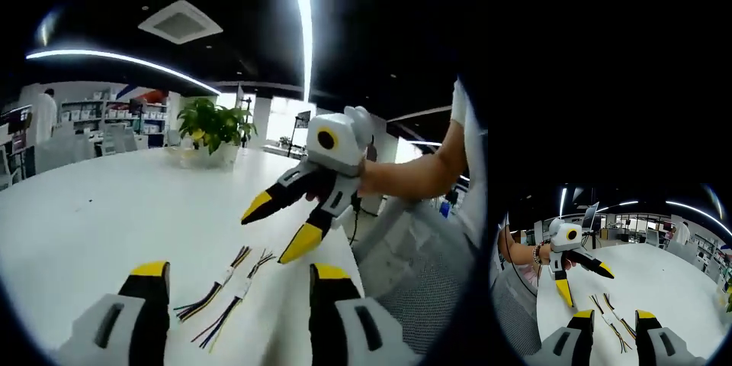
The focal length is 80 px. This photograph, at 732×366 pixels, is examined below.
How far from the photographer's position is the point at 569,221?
413.3 cm

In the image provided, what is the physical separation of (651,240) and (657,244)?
0.243 m

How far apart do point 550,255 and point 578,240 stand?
0.081 metres

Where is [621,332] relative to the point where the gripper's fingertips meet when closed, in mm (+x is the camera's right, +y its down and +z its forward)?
(7, 74, 23)

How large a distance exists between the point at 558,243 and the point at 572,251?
0.049m

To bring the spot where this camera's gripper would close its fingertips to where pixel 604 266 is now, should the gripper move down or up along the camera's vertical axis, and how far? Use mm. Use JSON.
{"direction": "up", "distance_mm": 80}

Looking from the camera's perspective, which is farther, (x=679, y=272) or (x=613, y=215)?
(x=613, y=215)

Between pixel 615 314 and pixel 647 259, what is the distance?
0.449m

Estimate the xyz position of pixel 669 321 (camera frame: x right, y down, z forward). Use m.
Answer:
(0.160, 0.129, 0.161)

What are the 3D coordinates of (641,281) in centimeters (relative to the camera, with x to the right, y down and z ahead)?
(11.3, 2.2, 30.6)

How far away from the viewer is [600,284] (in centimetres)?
28.6

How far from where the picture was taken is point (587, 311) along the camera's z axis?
0.102m

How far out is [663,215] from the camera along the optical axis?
3264 millimetres

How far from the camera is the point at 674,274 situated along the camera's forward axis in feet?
1.199

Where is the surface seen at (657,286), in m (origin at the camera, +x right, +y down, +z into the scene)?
(0.176, 0.042, 0.284)

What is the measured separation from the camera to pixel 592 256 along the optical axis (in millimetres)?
211

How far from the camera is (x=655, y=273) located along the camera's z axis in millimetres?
361

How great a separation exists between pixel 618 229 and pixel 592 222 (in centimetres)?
466.0

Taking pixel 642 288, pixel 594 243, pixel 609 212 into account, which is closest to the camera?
pixel 642 288

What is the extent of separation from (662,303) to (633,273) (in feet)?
0.603

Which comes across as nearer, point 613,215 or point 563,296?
point 563,296

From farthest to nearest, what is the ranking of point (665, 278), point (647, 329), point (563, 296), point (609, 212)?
point (609, 212)
point (665, 278)
point (563, 296)
point (647, 329)

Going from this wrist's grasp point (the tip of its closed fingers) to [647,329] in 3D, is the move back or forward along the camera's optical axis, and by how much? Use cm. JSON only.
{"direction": "back", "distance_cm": 6.6}

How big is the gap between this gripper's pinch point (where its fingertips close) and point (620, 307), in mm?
89

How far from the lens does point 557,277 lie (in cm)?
12.0

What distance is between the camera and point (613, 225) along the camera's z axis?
4549 mm

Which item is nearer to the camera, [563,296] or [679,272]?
[563,296]
